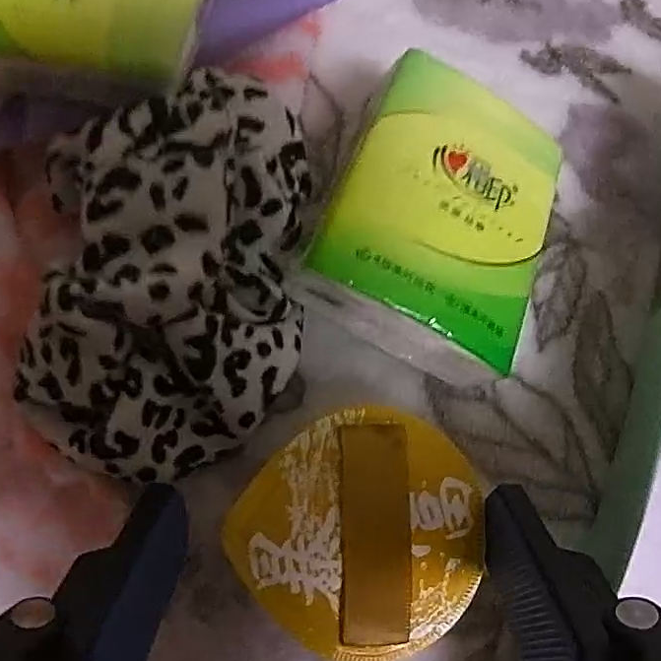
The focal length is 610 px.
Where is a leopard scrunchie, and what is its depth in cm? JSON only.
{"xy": [161, 292], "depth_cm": 9.8}
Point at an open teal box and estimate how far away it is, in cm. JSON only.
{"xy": [651, 331], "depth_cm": 13.0}
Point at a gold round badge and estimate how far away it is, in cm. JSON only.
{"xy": [366, 527], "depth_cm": 10.8}
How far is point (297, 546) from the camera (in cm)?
10.8
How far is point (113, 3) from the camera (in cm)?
10.1
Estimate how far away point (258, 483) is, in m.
0.113
